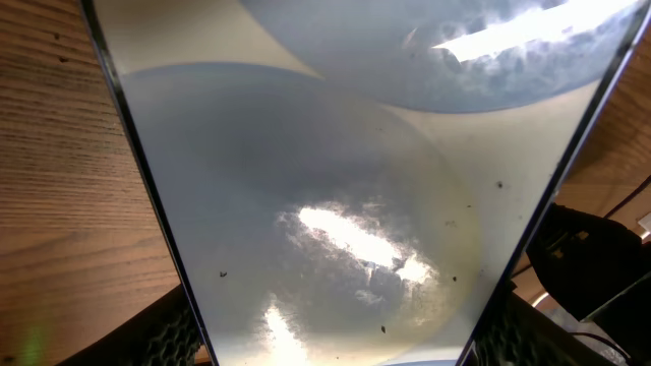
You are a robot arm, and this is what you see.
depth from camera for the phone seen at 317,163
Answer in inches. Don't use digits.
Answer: Two inches
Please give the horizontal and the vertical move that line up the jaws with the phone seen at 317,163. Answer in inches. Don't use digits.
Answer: Left by zero inches, then up by two inches
